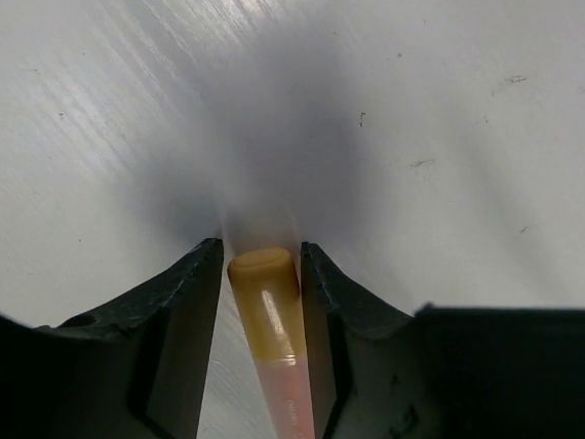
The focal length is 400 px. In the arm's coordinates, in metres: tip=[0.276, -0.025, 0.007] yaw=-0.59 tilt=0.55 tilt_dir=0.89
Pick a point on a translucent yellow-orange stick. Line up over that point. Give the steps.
Translucent yellow-orange stick: pixel (262, 275)
Going straight down, the gripper lands at: (258, 249)
Error right in the image ≈ 0.001 m
Error up in the image ≈ 0.001 m
Image right, in the arm's axes = (cos(yaw), sin(yaw)) = (cos(-0.59), sin(-0.59)) = (0.831, -0.556)
Image up, in the arm's axes = (-sin(yaw), cos(yaw)) = (0.556, 0.831)
Move = error right × image right + error up × image up = 0.001 × (0.831, -0.556) + 0.001 × (0.556, 0.831) = (0.001, 0.000) m
Goal = tip + move = (0.276, -0.025) + (0.001, 0.000) = (0.277, -0.025) m
Distance to move = √(0.001² + 0.000²) = 0.001 m
Already lined up (within 0.02 m)? 0.001 < 0.02, so yes
